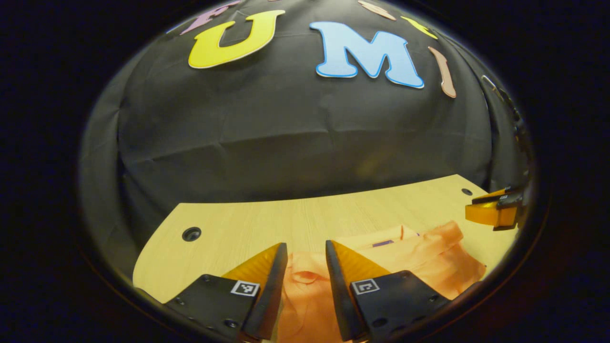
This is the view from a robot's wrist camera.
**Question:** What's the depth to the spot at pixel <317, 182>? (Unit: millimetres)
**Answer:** about 436 mm

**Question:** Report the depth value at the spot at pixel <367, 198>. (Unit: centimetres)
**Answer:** about 37.6 cm

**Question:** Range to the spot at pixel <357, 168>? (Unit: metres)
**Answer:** about 0.423 m

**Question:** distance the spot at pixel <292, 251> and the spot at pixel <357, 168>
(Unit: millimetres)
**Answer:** about 309 mm

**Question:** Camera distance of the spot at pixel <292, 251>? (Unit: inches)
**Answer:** about 9.4 in

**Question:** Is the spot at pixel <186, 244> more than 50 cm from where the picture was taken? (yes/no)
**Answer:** no

